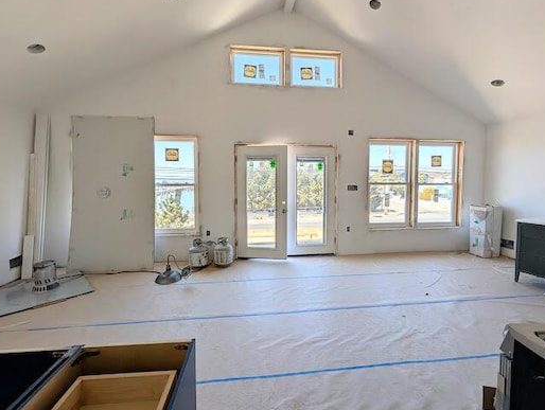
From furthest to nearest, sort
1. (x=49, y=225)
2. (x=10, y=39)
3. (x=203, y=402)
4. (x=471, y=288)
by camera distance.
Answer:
(x=49, y=225) > (x=471, y=288) > (x=10, y=39) > (x=203, y=402)

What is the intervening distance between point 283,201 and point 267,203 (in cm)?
29

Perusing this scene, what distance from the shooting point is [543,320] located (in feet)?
10.4

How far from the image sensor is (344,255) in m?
5.51

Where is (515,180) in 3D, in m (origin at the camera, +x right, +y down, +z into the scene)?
(4.25, -0.44, 5.27)

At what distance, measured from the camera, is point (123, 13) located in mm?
3503

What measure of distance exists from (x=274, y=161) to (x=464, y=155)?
3720 mm

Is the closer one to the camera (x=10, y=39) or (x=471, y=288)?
(x=10, y=39)

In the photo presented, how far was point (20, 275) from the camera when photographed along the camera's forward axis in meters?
4.37

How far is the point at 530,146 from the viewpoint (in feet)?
16.5

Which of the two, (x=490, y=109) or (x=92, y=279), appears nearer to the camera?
(x=92, y=279)

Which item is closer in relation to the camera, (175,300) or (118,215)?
(175,300)

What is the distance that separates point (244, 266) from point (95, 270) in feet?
7.22

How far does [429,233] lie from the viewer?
19.0 feet

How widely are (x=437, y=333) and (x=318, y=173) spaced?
3.23 meters

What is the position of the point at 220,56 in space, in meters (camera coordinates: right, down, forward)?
(-0.89, -2.54, 5.03)

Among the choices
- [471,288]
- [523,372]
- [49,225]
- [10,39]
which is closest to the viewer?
[523,372]

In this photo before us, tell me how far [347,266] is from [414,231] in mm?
1792

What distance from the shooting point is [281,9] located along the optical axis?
5098 mm

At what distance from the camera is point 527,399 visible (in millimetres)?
1048

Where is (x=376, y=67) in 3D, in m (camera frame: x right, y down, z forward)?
(1.91, -2.53, 5.40)

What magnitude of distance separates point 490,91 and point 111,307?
6.26 metres

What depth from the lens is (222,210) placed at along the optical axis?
17.1ft
